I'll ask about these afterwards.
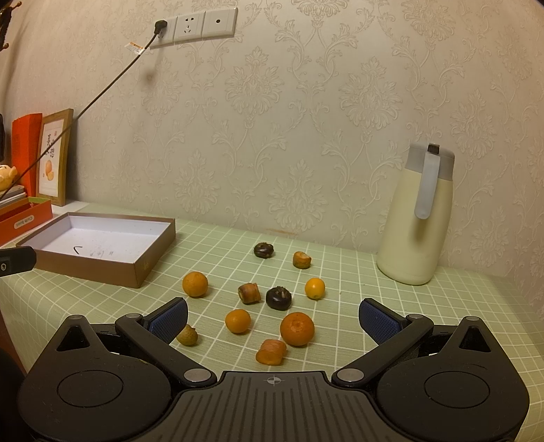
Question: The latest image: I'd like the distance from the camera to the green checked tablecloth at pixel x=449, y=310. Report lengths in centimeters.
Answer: 37.9

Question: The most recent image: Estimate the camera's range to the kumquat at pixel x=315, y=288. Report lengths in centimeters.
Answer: 39.4

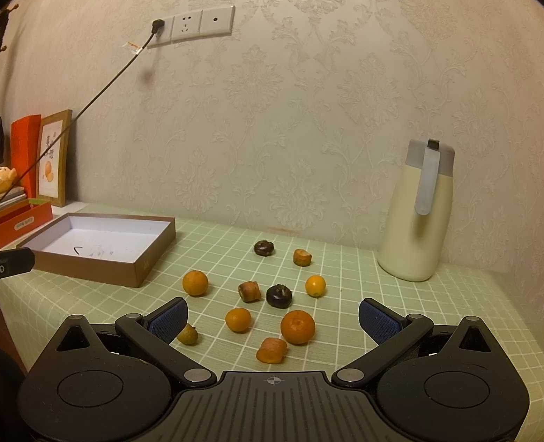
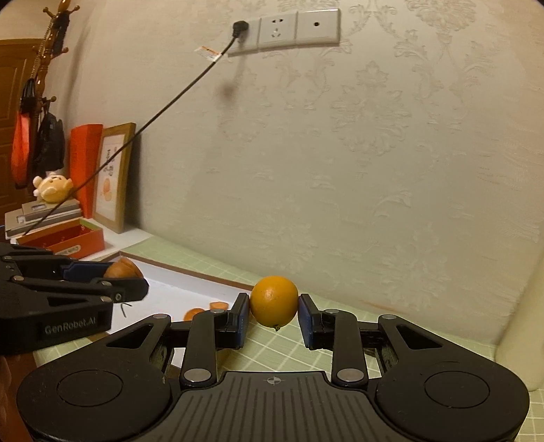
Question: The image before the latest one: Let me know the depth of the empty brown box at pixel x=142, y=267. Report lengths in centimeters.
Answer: 38.8

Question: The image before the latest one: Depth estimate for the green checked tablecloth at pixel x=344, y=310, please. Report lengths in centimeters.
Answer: 37.3

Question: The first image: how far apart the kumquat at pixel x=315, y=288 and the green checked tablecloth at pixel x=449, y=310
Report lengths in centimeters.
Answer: 26.6

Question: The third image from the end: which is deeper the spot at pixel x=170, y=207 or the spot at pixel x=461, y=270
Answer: spot at pixel x=170, y=207

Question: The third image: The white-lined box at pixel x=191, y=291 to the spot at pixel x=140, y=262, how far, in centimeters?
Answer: 13.4

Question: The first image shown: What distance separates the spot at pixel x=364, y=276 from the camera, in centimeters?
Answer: 48.3

